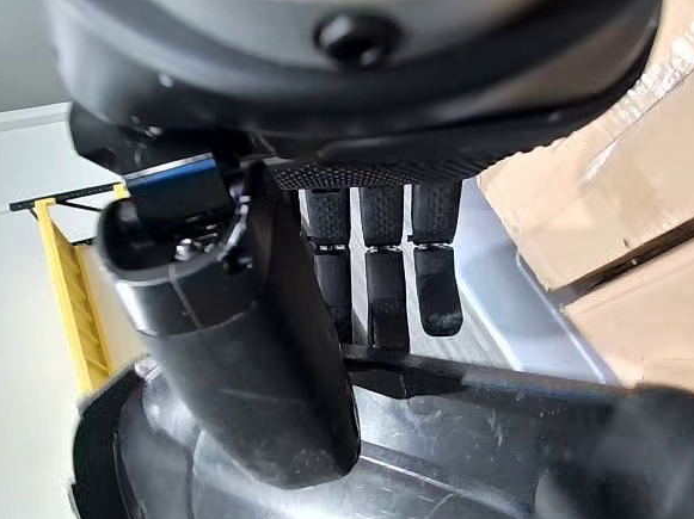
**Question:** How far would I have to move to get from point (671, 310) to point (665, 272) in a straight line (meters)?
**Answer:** 0.042m

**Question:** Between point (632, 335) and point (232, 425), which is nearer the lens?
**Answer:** point (232, 425)

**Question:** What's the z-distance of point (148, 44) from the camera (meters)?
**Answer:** 0.041m

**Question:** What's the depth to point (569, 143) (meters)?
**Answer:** 0.422m

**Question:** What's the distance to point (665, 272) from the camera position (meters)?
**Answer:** 0.366m

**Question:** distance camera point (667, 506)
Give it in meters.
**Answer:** 0.089m

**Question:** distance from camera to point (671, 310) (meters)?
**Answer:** 0.372m

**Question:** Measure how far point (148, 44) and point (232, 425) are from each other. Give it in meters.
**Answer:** 0.062m

